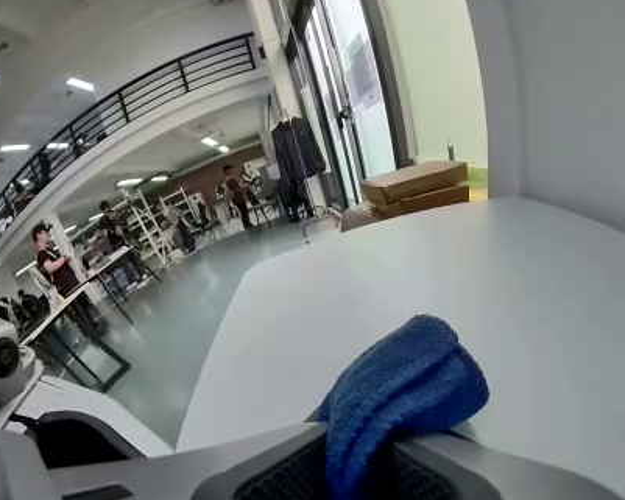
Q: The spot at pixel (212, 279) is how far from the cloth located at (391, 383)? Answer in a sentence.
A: The 3D distance between the cloth located at (391, 383) and the spot at pixel (212, 279) comes to 10.1 feet.
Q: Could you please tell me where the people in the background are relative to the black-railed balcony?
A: Below the balcony
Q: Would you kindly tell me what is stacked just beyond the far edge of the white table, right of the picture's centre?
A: Those appear to be brown cardboard boxes.
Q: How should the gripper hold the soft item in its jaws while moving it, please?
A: Please keep a gentle but steady grip on the fabric so that it doesn't slip out.
